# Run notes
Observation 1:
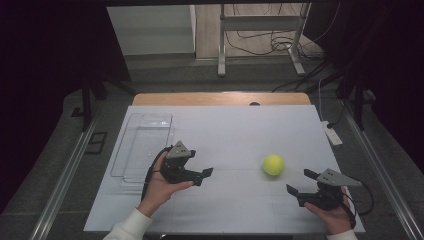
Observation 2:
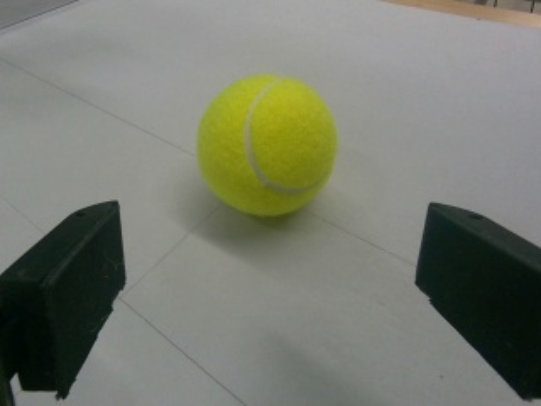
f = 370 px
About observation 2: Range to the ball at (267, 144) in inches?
about 5.9 inches
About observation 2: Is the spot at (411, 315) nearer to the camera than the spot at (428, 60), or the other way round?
the spot at (411, 315)
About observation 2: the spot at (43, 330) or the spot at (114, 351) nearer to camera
the spot at (43, 330)
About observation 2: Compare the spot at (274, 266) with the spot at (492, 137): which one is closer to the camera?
the spot at (274, 266)
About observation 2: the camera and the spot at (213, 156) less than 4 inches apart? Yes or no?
no
